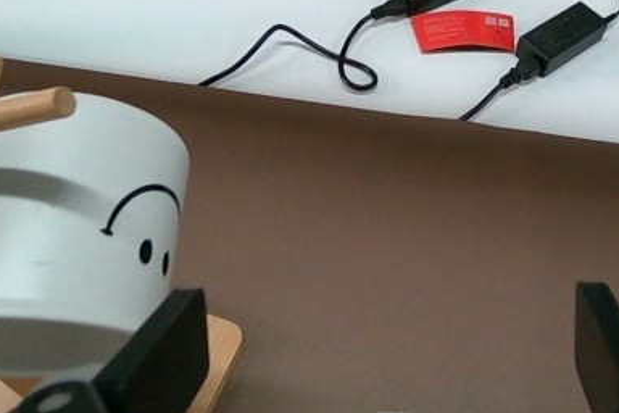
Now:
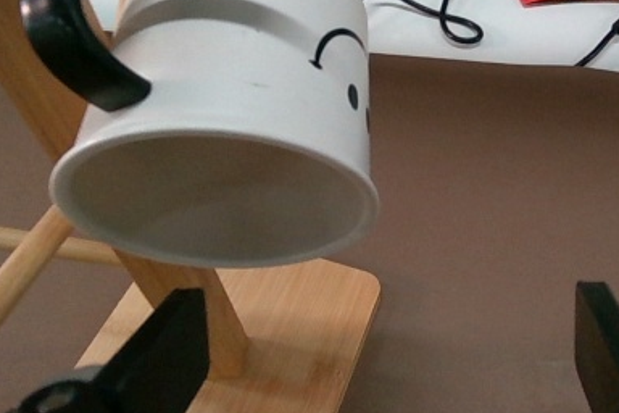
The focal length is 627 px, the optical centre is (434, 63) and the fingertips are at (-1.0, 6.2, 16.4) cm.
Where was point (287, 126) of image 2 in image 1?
[63, 302]
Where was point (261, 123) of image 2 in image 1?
[38, 302]
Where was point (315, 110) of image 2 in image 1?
[96, 280]
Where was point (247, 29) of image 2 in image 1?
[42, 206]
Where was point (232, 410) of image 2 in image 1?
out of view
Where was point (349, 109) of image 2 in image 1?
[139, 266]
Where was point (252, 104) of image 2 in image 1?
[32, 283]
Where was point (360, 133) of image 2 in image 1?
[148, 283]
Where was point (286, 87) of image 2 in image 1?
[69, 263]
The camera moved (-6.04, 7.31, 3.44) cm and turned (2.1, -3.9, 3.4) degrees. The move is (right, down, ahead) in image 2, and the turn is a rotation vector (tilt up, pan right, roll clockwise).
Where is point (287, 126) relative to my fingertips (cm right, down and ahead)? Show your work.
Match in image 1: (63, 302)
Lens distortion: small
With the camera's turn undone = (63, 302) rotated by (-2.1, 3.9, -3.4) degrees = (128, 339)
Parallax in y = 339 - 126 = 213 px
Pixels from centre = 339 - 63 = 276 px
Depth = (focal length · move down - pixels from centre · move ahead) / parallax = (627 · 7.31 - 276 · 3.44) / 213 = (4583.37 - 949.44) / 213 = 3633.93 / 213 = 17.1 cm
Right of the camera = (x - centre x) · depth / focal length = (287 - 434) · 17.1 / 627 = -4.0 cm
Down from the camera = (y - centre y) · depth / focal length = (126 - 63) · 17.1 / 627 = 1.7 cm
Offset = (right, down, depth) - fingertips = (-4.0, 1.7, 17.1) - (-1.0, 6.2, 16.4) = (-3.0, -4.5, 0.7) cm
Would closing now pinch that exact spot? no
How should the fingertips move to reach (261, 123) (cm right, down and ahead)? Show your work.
Match in image 1: (38, 302)
Lens distortion: small
With the camera's turn undone = (38, 302) rotated by (-2.1, 3.9, -3.4) degrees = (105, 340)
Parallax in y = 340 - 123 = 217 px
Pixels from centre = 340 - 63 = 277 px
Depth = (focal length · move down - pixels from centre · move ahead) / parallax = (627 · 7.31 - 277 · 3.44) / 217 = (4583.37 - 952.88) / 217 = 3630.49 / 217 = 16.7 cm
Right of the camera = (x - centre x) · depth / focal length = (261 - 434) · 16.7 / 627 = -4.6 cm
Down from the camera = (y - centre y) · depth / focal length = (123 - 63) · 16.7 / 627 = 1.6 cm
Offset = (right, down, depth) - fingertips = (-4.6, 1.6, 16.7) - (-1.0, 6.2, 16.4) = (-3.6, -4.6, 0.3) cm
Would closing now pinch that exact spot? no
